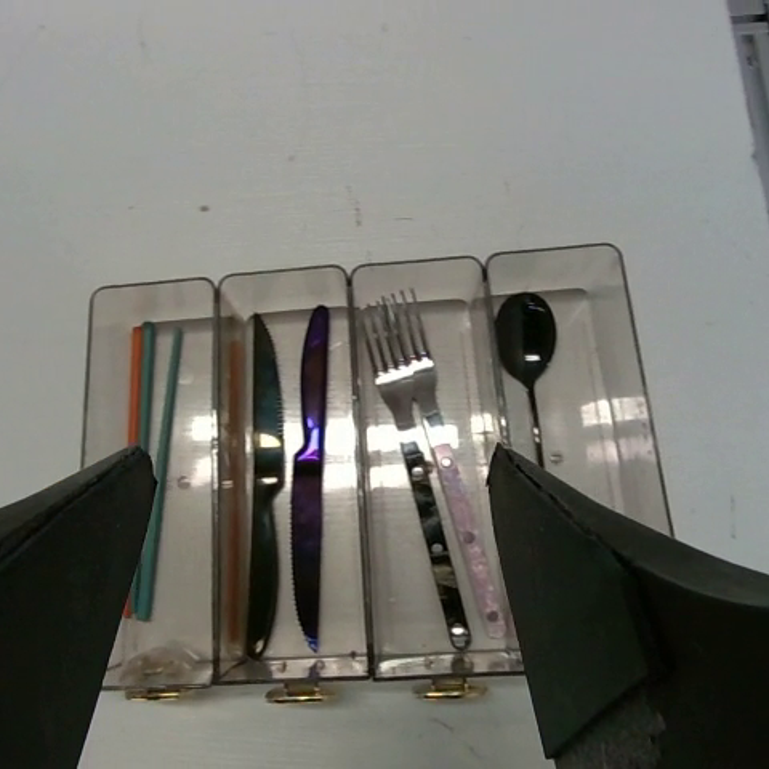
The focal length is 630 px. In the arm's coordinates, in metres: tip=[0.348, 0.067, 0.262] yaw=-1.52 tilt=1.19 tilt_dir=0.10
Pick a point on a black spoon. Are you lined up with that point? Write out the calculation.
Black spoon: at (526, 324)
Where the gripper would land, going straight down: (379, 538)
Offset right in the image ≈ 0.093 m
Offset up in the image ≈ 0.129 m
Image right, in the arm's axes = (cos(yaw), sin(yaw)) = (cos(-1.52), sin(-1.52)) = (0.051, -0.999)
Image up, in the arm's axes = (-sin(yaw), cos(yaw)) = (0.999, 0.051)
Move = offset right × image right + offset up × image up = 0.093 × (0.051, -0.999) + 0.129 × (0.999, 0.051) = (0.134, -0.086) m
Target = tip + move = (0.348, 0.067) + (0.134, -0.086) = (0.482, -0.019) m
Length of the move = √(0.134² + (-0.086)²) = 0.159 m
Lined up (within 0.02 m)? 0.159 ≥ 0.02, so no
